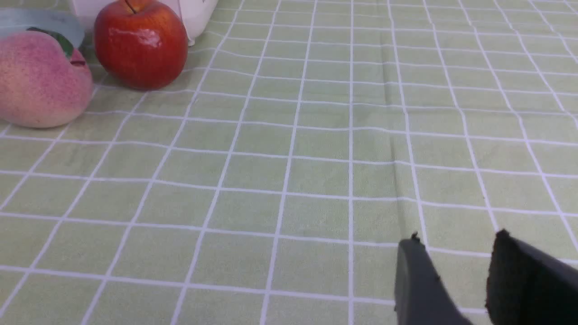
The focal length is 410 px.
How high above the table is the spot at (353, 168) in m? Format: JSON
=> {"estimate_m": 0.000}
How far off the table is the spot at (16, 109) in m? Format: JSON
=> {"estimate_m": 0.035}
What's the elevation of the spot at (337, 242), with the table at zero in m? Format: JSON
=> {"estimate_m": 0.000}
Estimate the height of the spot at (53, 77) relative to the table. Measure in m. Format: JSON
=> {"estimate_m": 0.052}
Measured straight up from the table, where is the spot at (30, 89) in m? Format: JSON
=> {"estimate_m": 0.050}
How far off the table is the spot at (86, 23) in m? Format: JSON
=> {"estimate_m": 0.036}
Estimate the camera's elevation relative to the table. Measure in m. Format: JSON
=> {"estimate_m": 0.215}
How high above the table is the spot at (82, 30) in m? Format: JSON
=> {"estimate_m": 0.026}
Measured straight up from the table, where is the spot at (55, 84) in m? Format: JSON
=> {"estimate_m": 0.048}
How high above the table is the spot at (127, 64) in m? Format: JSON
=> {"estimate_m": 0.039}
